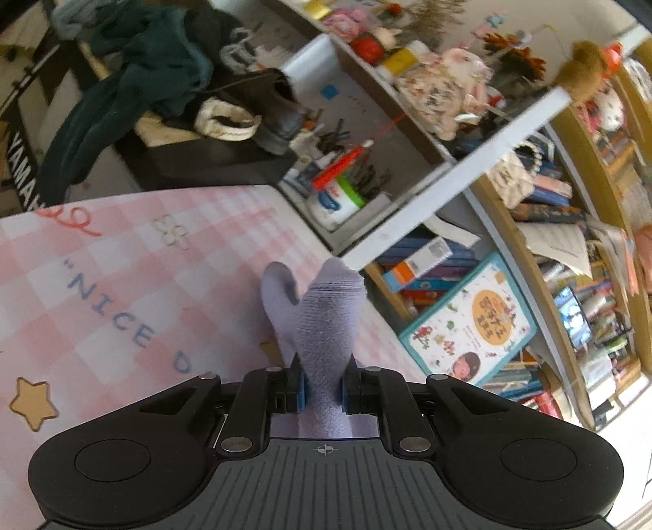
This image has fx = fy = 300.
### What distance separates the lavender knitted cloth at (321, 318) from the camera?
12.8 cm

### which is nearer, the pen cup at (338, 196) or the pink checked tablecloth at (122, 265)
the pink checked tablecloth

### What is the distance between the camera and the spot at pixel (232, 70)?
41.0 cm

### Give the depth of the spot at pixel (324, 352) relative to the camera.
12.2 cm

